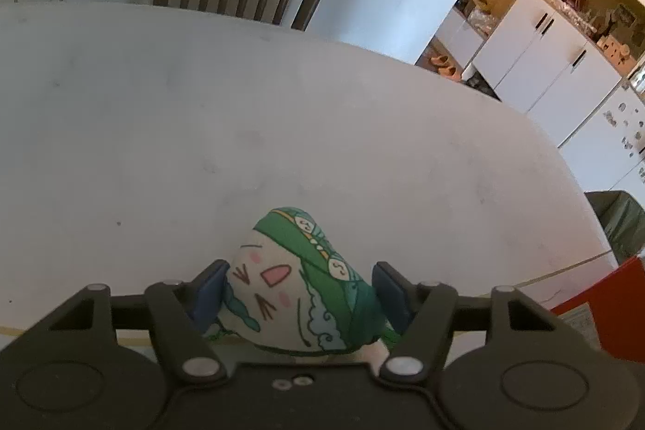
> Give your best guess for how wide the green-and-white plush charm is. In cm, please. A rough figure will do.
5
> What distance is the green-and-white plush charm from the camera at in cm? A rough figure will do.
13
